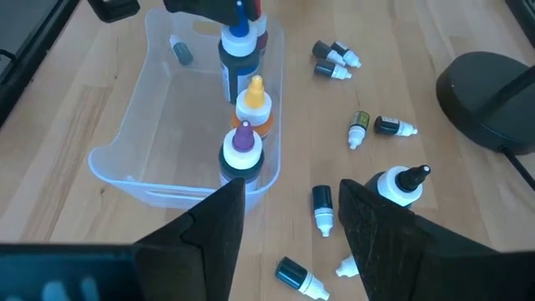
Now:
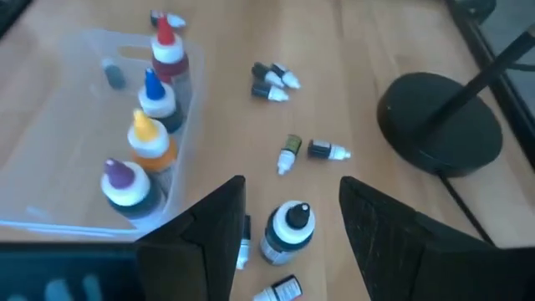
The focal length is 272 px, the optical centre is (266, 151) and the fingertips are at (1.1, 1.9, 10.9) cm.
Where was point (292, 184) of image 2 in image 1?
[362, 158]
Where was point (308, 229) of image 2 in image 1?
[418, 192]
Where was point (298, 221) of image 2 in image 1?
[412, 182]
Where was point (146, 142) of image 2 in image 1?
[255, 109]
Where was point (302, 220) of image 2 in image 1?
[417, 181]
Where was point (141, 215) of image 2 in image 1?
[249, 180]
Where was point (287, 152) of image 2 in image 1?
[359, 128]
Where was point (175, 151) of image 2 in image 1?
[271, 121]
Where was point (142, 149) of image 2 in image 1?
[251, 115]
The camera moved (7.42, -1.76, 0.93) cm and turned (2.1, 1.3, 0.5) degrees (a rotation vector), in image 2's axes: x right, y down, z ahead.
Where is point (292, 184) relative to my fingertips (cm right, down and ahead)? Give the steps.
In image 1: (362, 158)
Lens distortion: small
Corrected for the turn = (362, 158) rotated by (-2.1, -1.3, -0.5) degrees = (355, 167)
Disparity in x = 355 - 292 = 63 px
Pixels from centre = 355 - 266 = 89 px
Depth = (focal length * move right - pixels from centre * move ahead) / disparity = (272 * 7.42 - 89 * 0.93) / 63 = (2018.24 - 82.77) / 63 = 1935.47 / 63 = 30.7 cm
Right of the camera = (x - centre x) * depth / focal length = (292 - 266) * 30.7 / 272 = 2.9 cm
Down from the camera = (y - centre y) * depth / focal length = (184 - 151) * 30.7 / 272 = 3.7 cm
Offset = (right, down, depth) - fingertips = (2.9, 3.7, 30.7) - (1.1, 1.9, 10.9) = (1.8, 1.8, 19.8) cm
Would closing now pinch that exact spot? no
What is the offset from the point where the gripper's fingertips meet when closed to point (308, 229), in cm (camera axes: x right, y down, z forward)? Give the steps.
In image 1: (418, 192)
Lens distortion: small
Corrected for the turn = (418, 192) rotated by (-2.1, -1.3, -0.5) degrees = (411, 200)
Disparity in x = 411 - 308 = 103 px
Pixels from centre = 411 - 266 = 145 px
Depth = (focal length * move right - pixels from centre * move ahead) / disparity = (272 * 7.42 - 145 * 0.93) / 103 = (2018.24 - 134.85) / 103 = 1883.39 / 103 = 18.3 cm
Right of the camera = (x - centre x) * depth / focal length = (308 - 266) * 18.3 / 272 = 2.8 cm
Down from the camera = (y - centre y) * depth / focal length = (229 - 151) * 18.3 / 272 = 5.2 cm
Offset = (right, down, depth) - fingertips = (2.8, 5.2, 18.3) - (1.1, 1.9, 10.9) = (1.7, 3.3, 7.4) cm
Would closing now pinch that exact spot? no
